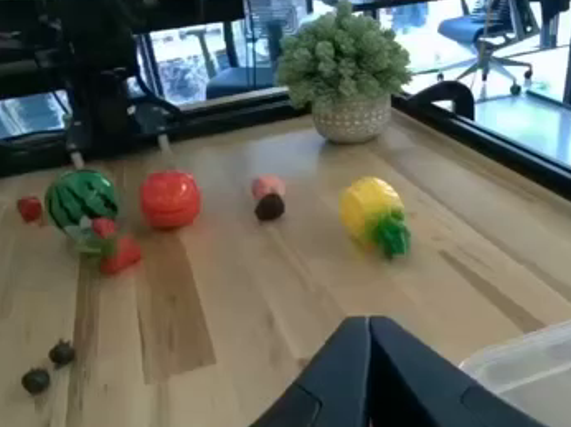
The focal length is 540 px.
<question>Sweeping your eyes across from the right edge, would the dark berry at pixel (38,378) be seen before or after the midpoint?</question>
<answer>after</answer>
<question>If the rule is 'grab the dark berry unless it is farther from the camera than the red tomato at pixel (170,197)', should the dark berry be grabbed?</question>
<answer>yes</answer>
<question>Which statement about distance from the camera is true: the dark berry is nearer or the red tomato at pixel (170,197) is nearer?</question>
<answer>the dark berry is nearer</answer>
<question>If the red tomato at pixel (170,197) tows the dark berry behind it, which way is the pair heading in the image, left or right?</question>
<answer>right</answer>
